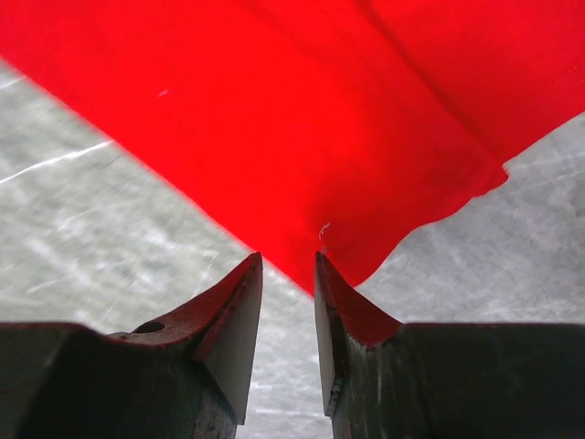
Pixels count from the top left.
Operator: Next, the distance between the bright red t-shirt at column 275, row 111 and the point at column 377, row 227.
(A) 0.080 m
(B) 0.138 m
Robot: A
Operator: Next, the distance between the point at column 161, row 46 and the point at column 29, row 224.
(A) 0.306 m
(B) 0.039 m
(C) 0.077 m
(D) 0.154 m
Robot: D
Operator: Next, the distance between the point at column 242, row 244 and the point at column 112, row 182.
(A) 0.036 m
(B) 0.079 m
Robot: B
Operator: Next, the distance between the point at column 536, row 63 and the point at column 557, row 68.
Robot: 0.009 m
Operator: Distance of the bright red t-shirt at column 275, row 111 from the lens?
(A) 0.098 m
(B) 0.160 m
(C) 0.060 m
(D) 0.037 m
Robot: B
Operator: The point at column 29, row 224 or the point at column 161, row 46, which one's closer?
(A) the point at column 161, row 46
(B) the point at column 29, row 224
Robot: A
